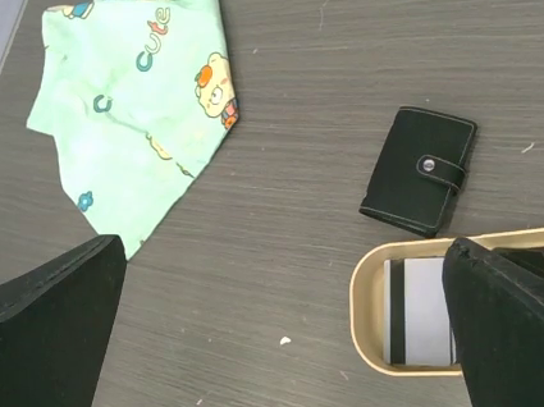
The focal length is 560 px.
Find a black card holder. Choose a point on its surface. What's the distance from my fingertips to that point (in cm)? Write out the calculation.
Where the fingertips would meet: pixel (279, 248), depth ≈ 14.9 cm
Black card holder: pixel (419, 173), depth ≈ 47.3 cm
Forward = object depth − fingertip depth = 47.3 − 14.9 = 32.4 cm
Right of the fingertips ≈ 11.3 cm
Down from the fingertips ≈ -2.5 cm
Total distance = √(forward² + right² + down²) = √(32.4² + 11.3² + (-2.5)²) = 34.4 cm
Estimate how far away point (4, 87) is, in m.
0.84
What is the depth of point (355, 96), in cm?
55.3
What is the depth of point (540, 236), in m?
0.41
